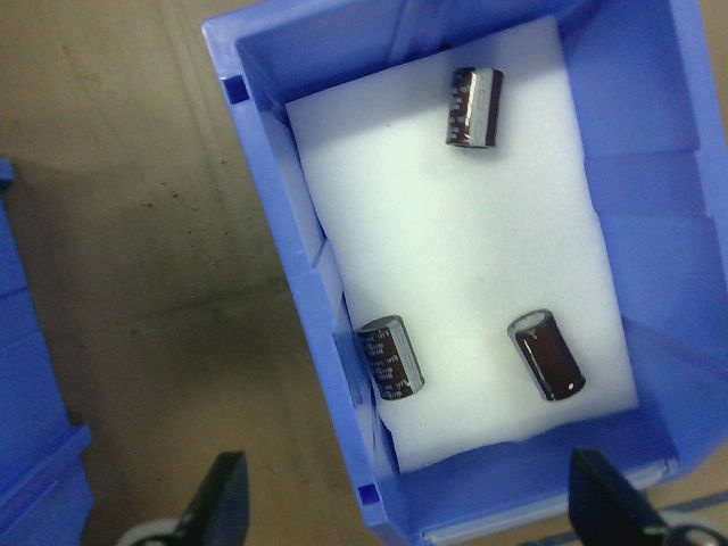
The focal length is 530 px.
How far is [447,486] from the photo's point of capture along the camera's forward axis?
13.54 inches

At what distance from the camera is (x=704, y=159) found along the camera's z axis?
0.238 m

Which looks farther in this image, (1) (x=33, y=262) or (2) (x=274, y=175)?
(1) (x=33, y=262)

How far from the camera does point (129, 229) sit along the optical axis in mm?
349

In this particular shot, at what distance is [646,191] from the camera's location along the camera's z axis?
0.930 feet

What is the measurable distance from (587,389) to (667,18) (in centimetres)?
23.6

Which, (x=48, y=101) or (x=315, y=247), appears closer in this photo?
(x=315, y=247)

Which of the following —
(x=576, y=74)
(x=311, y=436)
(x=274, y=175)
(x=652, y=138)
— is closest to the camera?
(x=274, y=175)

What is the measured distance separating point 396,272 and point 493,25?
160 mm

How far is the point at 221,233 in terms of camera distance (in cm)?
35.0

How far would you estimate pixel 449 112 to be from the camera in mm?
316

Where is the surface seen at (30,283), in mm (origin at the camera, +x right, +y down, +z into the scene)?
(-227, 8, 352)

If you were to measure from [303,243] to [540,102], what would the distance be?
0.193 meters

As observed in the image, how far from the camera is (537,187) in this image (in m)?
0.341

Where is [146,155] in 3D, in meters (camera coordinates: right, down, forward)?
(-0.145, -0.076, 0.342)

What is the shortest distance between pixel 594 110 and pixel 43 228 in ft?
1.167

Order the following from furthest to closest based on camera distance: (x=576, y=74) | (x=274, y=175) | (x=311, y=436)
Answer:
(x=311, y=436), (x=576, y=74), (x=274, y=175)

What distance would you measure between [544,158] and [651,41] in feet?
0.326

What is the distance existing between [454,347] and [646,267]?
129 millimetres

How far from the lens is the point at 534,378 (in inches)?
13.52

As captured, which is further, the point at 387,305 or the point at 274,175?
the point at 387,305

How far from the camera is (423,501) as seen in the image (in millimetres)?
337

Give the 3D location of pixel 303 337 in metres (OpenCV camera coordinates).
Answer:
(-0.045, 0.045, 0.363)
